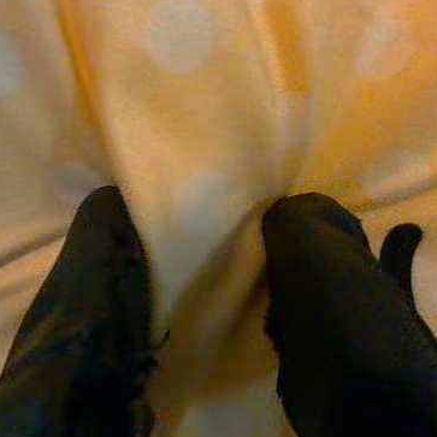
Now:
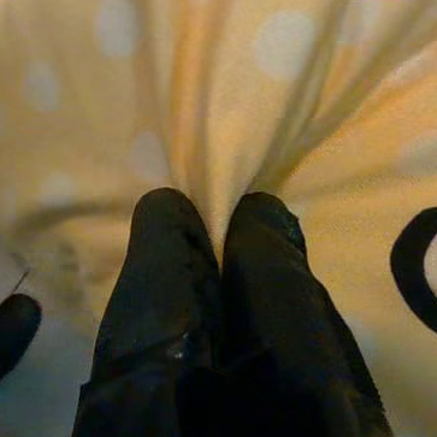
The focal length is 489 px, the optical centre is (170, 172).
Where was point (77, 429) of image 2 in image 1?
on the gripper
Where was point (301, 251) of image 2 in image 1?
on the gripper
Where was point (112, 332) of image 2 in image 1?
on the gripper
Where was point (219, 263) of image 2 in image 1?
on the gripper
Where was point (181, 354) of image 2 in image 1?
on the gripper
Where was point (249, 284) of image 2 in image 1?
on the gripper
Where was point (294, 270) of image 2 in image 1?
on the gripper
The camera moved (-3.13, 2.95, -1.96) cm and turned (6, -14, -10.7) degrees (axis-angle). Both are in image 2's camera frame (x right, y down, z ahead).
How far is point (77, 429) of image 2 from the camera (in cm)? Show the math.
Match in image 1: it moves with the camera, so can't triangulate
Depth by eye ~ 5.9 cm
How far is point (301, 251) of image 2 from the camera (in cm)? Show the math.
Match in image 1: it moves with the camera, so can't triangulate
Depth by eye ~ 7.6 cm
